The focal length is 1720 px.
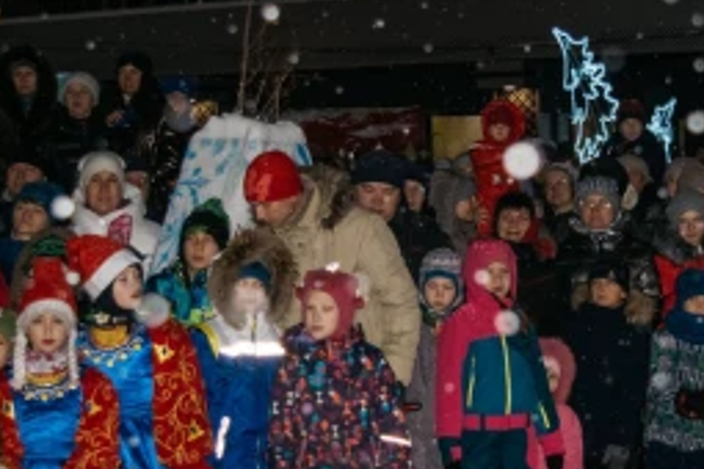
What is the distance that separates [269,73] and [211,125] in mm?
19848

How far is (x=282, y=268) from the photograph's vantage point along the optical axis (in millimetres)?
6900

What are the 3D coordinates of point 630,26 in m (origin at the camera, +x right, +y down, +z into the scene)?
(4.01, -3.00, 24.56)

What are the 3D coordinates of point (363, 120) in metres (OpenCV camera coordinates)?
(0.17, -1.68, 25.39)

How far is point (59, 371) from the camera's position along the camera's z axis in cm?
615

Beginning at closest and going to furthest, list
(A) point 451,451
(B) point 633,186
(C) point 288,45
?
(A) point 451,451
(B) point 633,186
(C) point 288,45

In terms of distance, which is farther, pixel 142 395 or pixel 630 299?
pixel 630 299

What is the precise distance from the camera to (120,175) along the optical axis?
820 cm

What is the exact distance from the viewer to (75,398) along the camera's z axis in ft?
20.2

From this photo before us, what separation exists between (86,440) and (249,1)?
2104 centimetres

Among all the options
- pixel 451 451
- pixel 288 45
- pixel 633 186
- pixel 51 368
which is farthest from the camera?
pixel 288 45

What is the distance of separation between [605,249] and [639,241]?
301mm

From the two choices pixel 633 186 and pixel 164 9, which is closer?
pixel 633 186

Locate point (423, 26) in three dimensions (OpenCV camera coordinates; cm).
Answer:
(111, -321, 2652)

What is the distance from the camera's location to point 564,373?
26.8ft

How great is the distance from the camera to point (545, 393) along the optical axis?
7.50m

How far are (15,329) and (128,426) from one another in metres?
0.61

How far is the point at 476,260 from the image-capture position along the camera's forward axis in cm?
750

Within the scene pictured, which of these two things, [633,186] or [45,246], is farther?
[633,186]

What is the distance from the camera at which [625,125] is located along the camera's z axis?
1231 cm

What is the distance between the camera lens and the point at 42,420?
20.2 ft

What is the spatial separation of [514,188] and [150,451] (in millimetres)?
3783

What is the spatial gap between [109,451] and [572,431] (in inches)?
111
